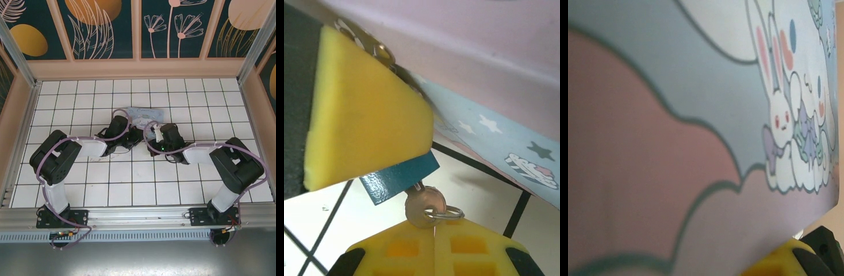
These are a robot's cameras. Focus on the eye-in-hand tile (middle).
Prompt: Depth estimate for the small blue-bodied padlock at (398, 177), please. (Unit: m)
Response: 0.077 metres

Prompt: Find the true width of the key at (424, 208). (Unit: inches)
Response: 0.6 inches

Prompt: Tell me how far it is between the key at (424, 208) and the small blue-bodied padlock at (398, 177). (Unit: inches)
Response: 0.6 inches

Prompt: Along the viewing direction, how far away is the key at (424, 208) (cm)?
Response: 8.0 centimetres

